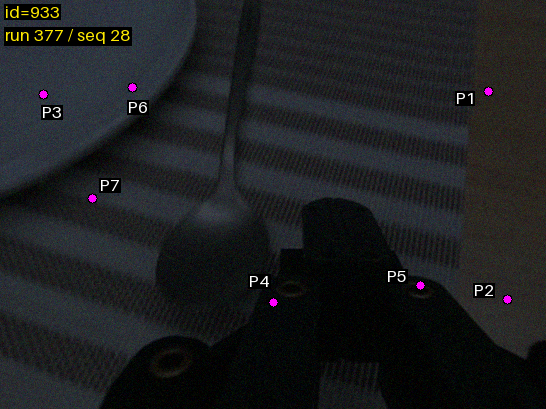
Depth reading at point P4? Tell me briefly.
It's roughly 0.067 meters from the lens.

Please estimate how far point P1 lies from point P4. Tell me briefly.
Roughly 0.159 meters.

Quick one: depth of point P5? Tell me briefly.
Close to 0.071 meters.

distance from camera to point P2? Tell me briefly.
I'd say 0.115 meters.

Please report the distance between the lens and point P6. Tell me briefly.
0.151 meters or so.

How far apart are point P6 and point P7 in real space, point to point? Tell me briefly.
Roughly 0.046 meters.

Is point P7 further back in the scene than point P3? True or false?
false

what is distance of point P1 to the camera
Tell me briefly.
I'd say 0.166 meters.

